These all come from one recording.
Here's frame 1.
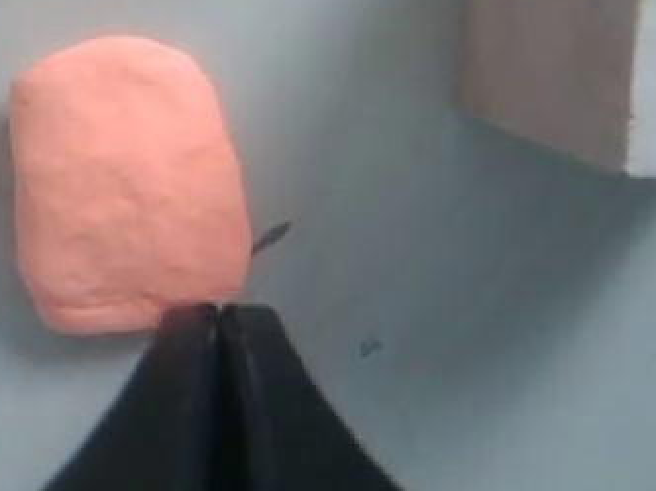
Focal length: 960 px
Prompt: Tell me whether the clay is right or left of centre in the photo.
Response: left

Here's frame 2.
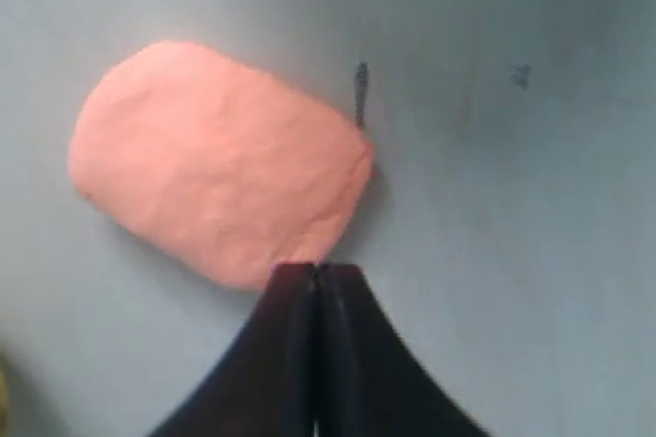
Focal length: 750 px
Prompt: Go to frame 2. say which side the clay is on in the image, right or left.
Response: left

